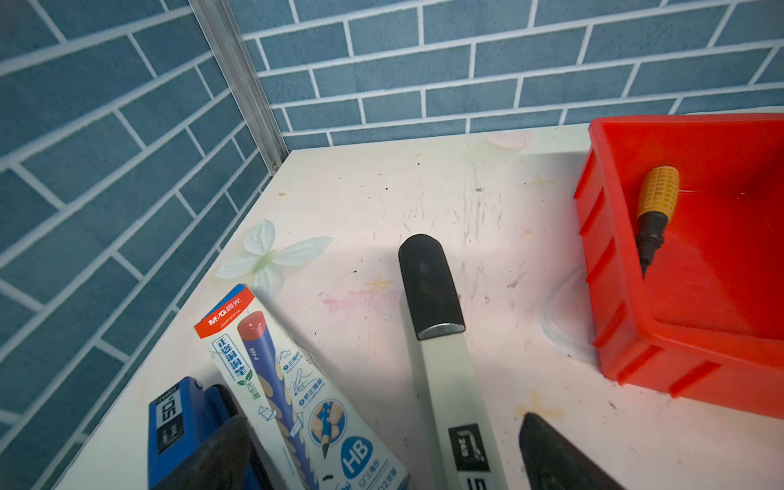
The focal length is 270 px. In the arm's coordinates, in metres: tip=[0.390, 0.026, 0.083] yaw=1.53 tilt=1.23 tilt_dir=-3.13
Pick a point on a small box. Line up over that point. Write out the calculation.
Small box: pixel (322, 446)
Spot straight below the gripper: (400, 455)
Offset right in the image ≈ -0.042 m
Offset up in the image ≈ 0.006 m
Image right, in the arm's axes = (cos(yaw), sin(yaw)) = (cos(1.53), sin(1.53)) = (0.041, 0.999)
Image up, in the arm's axes = (-sin(yaw), cos(yaw)) = (-0.999, 0.041)
Move = offset right × image right + offset up × image up = -0.042 × (0.041, 0.999) + 0.006 × (-0.999, 0.041) = (-0.008, -0.042) m
Goal = tip + move = (0.390, 0.026) + (-0.008, -0.042) = (0.382, -0.016) m
Length of the move = √((-0.008)² + (-0.042)²) = 0.043 m
Lined up already (within 0.02 m)? 0.043 ≥ 0.02, so no
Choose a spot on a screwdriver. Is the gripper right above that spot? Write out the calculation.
Screwdriver: pixel (662, 179)
Spot straight below the gripper: (400, 455)
Offset right in the image ≈ 0.215 m
Offset up in the image ≈ 0.157 m
Image right, in the arm's axes = (cos(yaw), sin(yaw)) = (cos(1.53), sin(1.53)) = (0.041, 0.999)
Image up, in the arm's axes = (-sin(yaw), cos(yaw)) = (-0.999, 0.041)
Move = offset right × image right + offset up × image up = 0.215 × (0.041, 0.999) + 0.157 × (-0.999, 0.041) = (-0.148, 0.221) m
Goal = tip + move = (0.390, 0.026) + (-0.148, 0.221) = (0.242, 0.247) m
Length of the move = √((-0.148)² + 0.221²) = 0.266 m
Lined up (within 0.02 m)? 0.266 ≥ 0.02, so no
